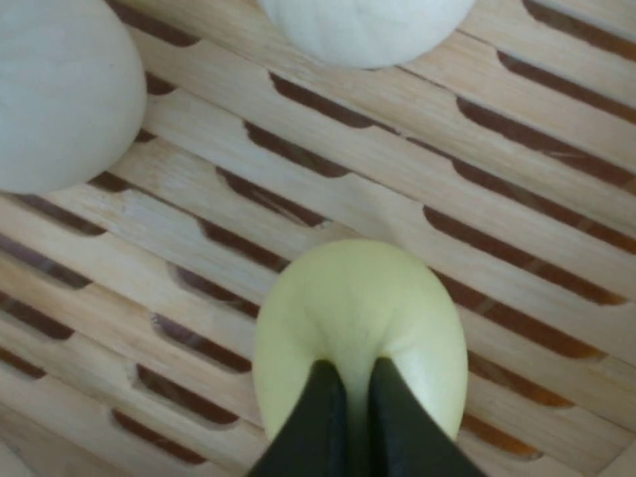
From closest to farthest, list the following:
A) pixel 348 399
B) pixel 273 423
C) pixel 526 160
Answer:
pixel 348 399 → pixel 273 423 → pixel 526 160

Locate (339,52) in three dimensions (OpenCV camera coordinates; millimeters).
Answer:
(5, -40, 131)

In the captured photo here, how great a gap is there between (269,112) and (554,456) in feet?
0.361

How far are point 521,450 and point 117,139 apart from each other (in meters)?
0.123

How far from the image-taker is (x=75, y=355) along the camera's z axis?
0.164 meters

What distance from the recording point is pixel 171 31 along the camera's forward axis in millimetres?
158

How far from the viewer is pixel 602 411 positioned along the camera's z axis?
141 mm

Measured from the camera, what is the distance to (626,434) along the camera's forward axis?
0.459 ft

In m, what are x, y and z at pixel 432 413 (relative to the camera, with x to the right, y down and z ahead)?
(0.023, 0.035, 0.118)

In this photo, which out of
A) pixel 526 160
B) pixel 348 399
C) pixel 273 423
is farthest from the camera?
pixel 526 160

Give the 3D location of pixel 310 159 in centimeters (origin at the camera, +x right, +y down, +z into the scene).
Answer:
(-0.2, -2.0, 15.4)

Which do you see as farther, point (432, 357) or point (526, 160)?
point (526, 160)

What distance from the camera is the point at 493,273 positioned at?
14.7cm

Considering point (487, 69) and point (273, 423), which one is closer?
point (273, 423)

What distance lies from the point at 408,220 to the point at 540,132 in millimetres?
38

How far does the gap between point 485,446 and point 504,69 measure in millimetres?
93

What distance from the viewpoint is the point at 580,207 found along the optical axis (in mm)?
143

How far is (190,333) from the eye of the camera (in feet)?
0.527

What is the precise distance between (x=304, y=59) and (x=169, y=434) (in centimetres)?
10.4

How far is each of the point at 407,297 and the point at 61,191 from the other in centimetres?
9.8

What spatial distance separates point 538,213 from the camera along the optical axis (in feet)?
0.477

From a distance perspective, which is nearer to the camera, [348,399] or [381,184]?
[348,399]

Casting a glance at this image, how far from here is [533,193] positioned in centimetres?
14.6
